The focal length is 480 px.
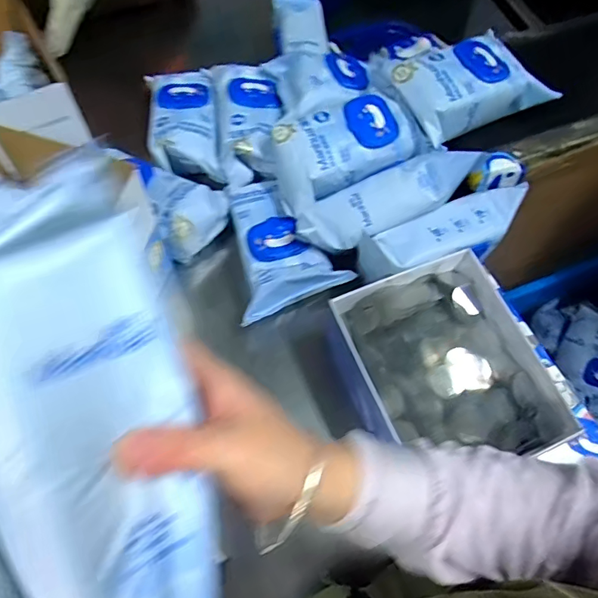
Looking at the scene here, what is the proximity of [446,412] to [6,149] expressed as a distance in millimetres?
596

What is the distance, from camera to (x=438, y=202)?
603 millimetres

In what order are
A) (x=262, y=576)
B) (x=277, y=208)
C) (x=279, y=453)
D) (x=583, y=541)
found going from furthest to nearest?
(x=277, y=208) → (x=262, y=576) → (x=583, y=541) → (x=279, y=453)

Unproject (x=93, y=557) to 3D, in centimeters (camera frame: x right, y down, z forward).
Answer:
(-8.4, 10.6, 19.5)

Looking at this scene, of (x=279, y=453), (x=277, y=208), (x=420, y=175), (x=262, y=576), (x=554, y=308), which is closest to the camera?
(x=279, y=453)

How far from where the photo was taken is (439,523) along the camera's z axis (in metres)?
0.256

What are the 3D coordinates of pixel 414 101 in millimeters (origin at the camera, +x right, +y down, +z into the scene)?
(150, -257, 619)

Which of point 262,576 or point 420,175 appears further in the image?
point 420,175

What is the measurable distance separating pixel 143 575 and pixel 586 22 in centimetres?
120.3

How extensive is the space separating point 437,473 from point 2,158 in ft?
1.888

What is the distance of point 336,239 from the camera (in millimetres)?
625

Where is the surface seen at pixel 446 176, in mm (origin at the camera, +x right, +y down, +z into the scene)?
(181, -150, 585)

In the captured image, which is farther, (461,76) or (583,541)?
(461,76)

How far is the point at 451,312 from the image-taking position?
601mm

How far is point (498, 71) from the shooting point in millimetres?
632

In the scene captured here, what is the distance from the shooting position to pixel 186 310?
72.6 centimetres

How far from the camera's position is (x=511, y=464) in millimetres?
295

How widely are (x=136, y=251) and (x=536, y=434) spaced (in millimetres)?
517

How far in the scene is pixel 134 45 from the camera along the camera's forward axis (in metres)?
0.950

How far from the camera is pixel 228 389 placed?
245 mm

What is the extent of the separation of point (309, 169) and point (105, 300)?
12.34 inches

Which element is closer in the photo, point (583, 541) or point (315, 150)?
point (583, 541)

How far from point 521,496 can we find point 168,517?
20.1cm
